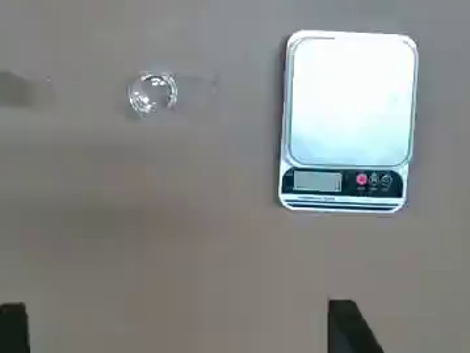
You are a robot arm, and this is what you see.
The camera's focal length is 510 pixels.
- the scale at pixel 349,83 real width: 144 mm
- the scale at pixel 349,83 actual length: 202 mm
